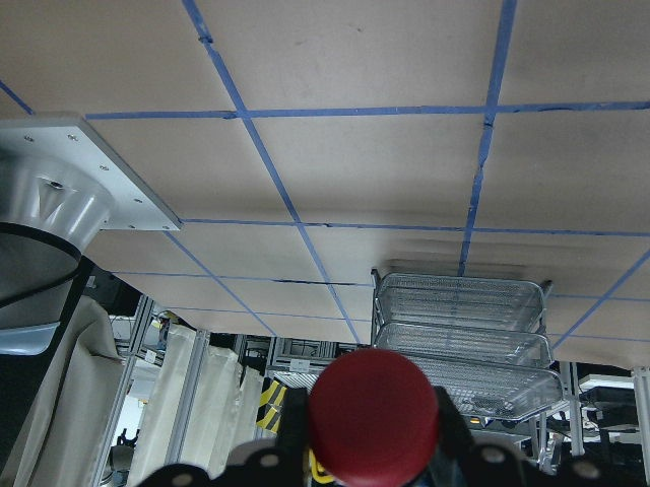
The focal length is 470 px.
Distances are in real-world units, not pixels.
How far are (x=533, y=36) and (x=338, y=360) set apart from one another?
0.323 metres

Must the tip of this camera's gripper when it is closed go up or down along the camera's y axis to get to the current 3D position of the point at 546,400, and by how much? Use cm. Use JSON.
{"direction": "down", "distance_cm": 17.3}

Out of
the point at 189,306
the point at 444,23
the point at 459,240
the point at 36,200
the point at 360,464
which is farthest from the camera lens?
the point at 189,306

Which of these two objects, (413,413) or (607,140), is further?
(607,140)

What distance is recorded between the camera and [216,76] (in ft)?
1.428

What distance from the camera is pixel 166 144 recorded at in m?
0.546

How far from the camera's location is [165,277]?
3.288 feet

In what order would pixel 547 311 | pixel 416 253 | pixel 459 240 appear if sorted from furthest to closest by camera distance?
pixel 547 311, pixel 416 253, pixel 459 240

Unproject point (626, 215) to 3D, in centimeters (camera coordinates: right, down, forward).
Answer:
(35.3, -3.5, 55.6)

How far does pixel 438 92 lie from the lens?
0.418m

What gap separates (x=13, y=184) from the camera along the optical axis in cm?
58.5

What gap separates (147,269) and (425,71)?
2.471 ft

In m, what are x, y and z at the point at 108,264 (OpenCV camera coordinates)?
(-0.454, 0.039, 0.975)

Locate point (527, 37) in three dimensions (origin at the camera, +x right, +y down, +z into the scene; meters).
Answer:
(0.150, -0.157, 0.354)

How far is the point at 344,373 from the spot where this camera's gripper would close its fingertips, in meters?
0.031

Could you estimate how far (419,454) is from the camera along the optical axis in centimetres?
12.5

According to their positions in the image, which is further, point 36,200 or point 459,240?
point 459,240

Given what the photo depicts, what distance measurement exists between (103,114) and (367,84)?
292 mm

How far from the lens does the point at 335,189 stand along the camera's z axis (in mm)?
587

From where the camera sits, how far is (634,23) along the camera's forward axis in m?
0.332

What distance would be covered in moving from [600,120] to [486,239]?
260mm

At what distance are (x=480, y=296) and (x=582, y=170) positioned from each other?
35.4 centimetres

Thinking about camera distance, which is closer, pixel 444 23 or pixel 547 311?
pixel 444 23

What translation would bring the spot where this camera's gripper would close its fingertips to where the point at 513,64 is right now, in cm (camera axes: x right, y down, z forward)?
(13.7, -20.4, 21.9)

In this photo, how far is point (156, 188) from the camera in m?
0.647

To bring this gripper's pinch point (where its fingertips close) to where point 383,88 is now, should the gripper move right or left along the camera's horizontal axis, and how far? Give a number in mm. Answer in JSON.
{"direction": "right", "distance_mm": 37}

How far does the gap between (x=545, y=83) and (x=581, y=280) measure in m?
0.448
